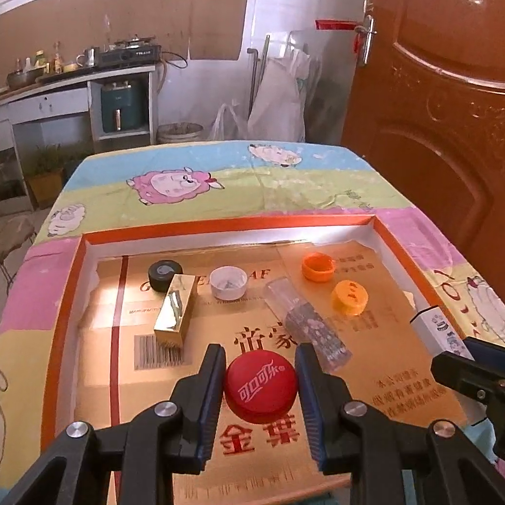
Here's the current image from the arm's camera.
**Question:** Suppose a sound pulse were emitted from the camera. Which would it hit sooner, the black tape roll or the red bottle cap at pixel (259, 387)?
**Answer:** the red bottle cap

**Question:** For someone standing across from the camera and looking straight back at it, is the black tape roll to the left or right of the red bottle cap at pixel (259, 387)?
**Answer:** right

**Question:** If arms enter from the left and right edges of the photo and the nearer arm always does the grasp, should the left arm take the orange-rimmed cardboard tray at pixel (70, 286)?
**Answer:** yes

**Question:** If the camera pans right, does the black tape roll leave the frame later or earlier than whatever is at the centre right now?
**Answer:** earlier

